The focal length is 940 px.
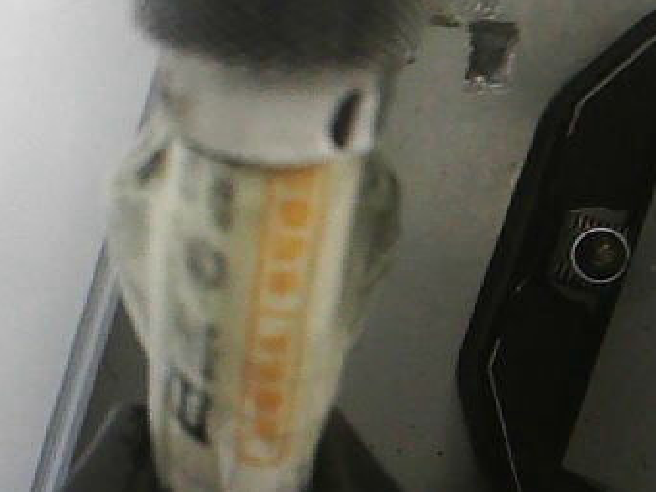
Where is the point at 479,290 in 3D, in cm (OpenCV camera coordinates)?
(16.3, 4.8, 104.8)

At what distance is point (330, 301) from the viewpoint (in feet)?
0.281

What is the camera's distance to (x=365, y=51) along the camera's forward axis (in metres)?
0.072

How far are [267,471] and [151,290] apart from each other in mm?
23

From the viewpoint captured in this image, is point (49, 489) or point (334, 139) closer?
point (334, 139)

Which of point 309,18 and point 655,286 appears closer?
point 309,18

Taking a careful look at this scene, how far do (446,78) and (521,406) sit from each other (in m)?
0.357

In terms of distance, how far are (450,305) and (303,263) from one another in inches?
38.63

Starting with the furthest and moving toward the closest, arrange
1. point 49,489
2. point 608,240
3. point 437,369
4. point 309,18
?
point 437,369 > point 608,240 > point 49,489 > point 309,18

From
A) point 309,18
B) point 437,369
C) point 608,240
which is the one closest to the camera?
point 309,18

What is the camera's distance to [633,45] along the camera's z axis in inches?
37.85

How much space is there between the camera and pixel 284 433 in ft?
0.306

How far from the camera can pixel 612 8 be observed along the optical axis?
1.037 meters

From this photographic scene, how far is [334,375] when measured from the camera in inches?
3.70

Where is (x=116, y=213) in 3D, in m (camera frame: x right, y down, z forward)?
(-0.021, -0.003, 0.091)

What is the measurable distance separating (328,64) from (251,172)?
1.1cm

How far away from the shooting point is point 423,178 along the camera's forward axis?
1.050 metres

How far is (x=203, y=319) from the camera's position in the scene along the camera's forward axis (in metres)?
0.085

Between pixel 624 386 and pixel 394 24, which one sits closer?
pixel 394 24

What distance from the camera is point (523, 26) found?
104.1 centimetres

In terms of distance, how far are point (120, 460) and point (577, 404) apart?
0.849m

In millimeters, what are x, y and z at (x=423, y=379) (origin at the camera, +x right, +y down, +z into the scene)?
(104, 146, 1054)
